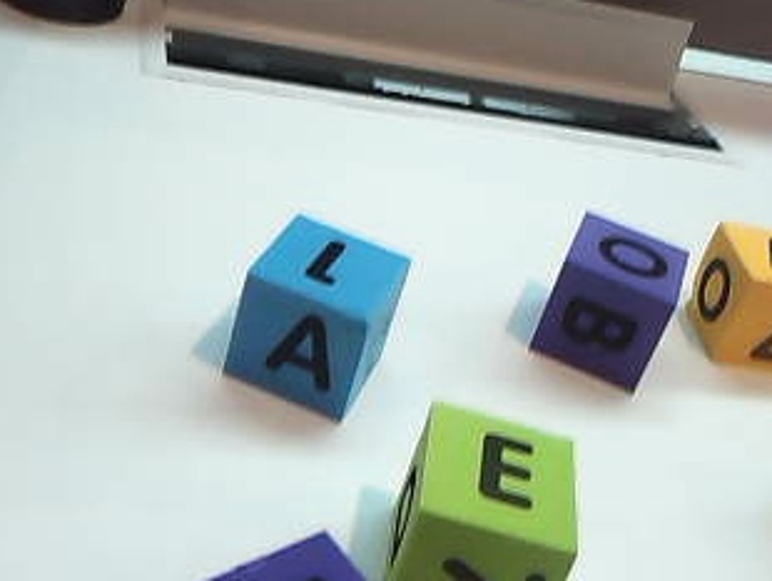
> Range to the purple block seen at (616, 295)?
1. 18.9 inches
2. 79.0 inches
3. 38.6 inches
1
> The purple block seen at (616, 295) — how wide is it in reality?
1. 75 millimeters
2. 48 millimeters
2
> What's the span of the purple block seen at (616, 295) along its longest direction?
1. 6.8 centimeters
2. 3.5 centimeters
1
